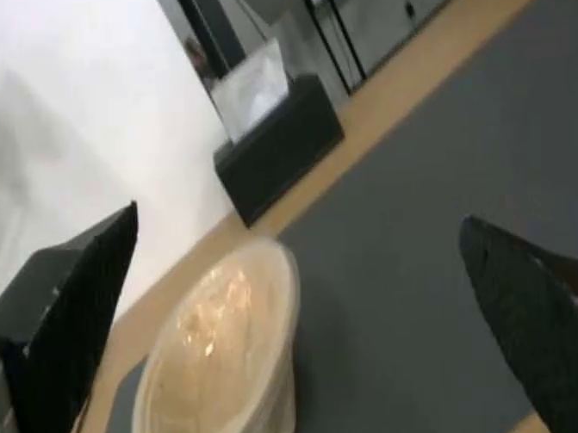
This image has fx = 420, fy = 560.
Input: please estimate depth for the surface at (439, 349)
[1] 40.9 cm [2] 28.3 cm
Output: [2]
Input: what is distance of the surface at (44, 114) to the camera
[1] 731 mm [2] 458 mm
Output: [1]
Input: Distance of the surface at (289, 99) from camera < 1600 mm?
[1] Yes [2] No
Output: [1]
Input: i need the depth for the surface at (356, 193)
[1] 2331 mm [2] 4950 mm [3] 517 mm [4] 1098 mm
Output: [3]
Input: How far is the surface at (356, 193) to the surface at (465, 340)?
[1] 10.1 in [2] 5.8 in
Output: [1]
